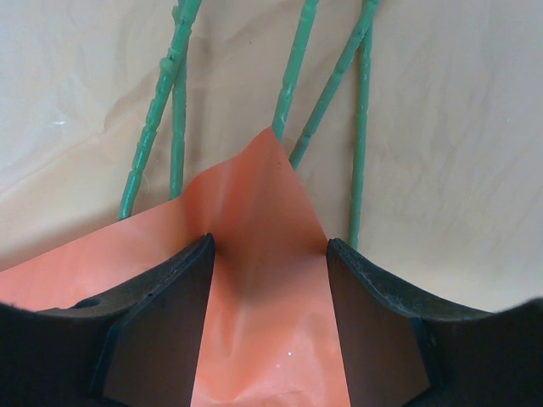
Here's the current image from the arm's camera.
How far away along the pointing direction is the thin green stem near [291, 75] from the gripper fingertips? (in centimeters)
That'd be 4.5 cm.

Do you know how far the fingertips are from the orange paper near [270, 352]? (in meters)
I estimate 0.053 m.

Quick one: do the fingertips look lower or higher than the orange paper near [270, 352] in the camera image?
In the camera image, the fingertips appear higher than the orange paper near [270, 352].

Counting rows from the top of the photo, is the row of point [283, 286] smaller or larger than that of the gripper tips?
The row number is larger for point [283, 286].

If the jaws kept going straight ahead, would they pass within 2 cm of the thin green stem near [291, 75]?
no

